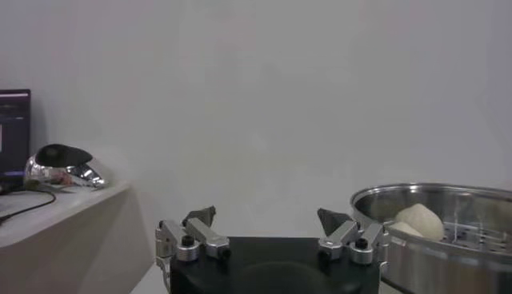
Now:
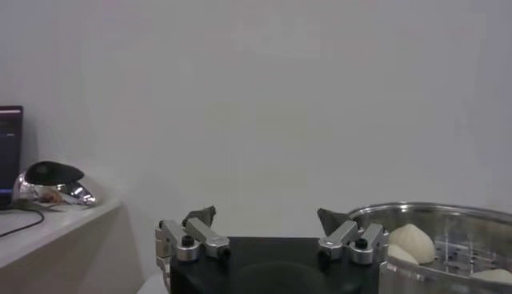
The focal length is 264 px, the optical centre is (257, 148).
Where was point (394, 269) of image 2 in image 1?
[403, 244]
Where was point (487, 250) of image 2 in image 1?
[497, 230]
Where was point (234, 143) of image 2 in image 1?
[240, 125]
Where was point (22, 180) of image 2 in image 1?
[32, 162]
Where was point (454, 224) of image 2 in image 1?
[465, 206]
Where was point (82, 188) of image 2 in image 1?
[91, 171]
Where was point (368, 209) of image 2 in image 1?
[377, 190]
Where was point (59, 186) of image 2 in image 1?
[69, 168]
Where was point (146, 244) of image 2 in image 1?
[155, 225]
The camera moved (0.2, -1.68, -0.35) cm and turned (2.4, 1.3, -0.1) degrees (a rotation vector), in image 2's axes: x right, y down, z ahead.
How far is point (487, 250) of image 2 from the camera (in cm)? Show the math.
In image 1: (497, 230)
Lens distortion: small
With the camera's turn undone = (497, 230) rotated by (-2.4, -1.3, 0.1) degrees = (489, 241)
Shift in y = 241 − 250 = -9 px, too small to triangulate
Estimated depth ≈ 43.9 cm
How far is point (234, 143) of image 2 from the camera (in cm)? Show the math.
In image 1: (240, 125)
Lens distortion: small
With the camera's turn undone = (240, 125) rotated by (-2.4, -1.3, 0.1) degrees = (234, 136)
Shift in y = 136 − 143 = -7 px, too small to triangulate
Estimated depth ≈ 67.3 cm
